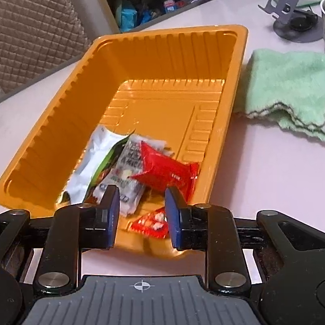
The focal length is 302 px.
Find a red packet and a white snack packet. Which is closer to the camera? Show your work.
Red packet: at (163, 170), depth ≈ 26.3 cm
White snack packet: at (98, 152), depth ≈ 32.9 cm
Compare the depths: 26.3 < 32.9
Answer: red packet
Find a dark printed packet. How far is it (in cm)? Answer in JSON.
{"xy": [130, 164], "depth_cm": 30.0}
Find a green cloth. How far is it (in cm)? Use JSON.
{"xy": [292, 91], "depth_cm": 28.7}
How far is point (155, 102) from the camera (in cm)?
39.0
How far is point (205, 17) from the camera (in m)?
0.505
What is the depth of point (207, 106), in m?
0.353
